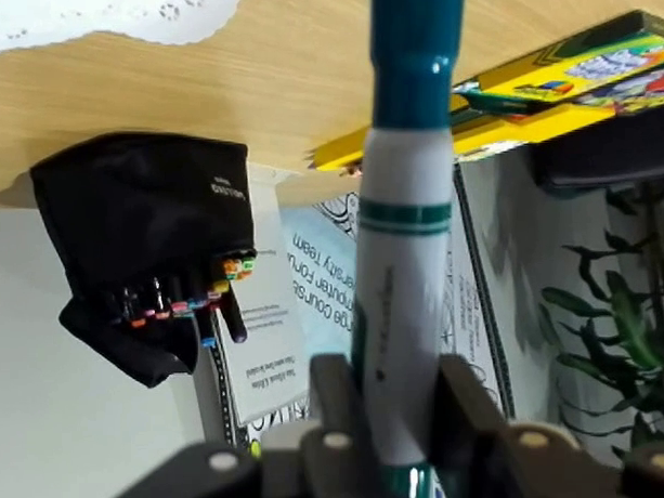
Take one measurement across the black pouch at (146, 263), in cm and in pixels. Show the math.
Actual size ≈ 24.6 cm
Opposite edges: (136, 133), (156, 384)
Apparent size = √((156 - 136)² + (384 - 133)²) = 252 px
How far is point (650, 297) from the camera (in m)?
2.414
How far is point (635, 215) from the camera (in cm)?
258.8
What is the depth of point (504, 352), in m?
2.315
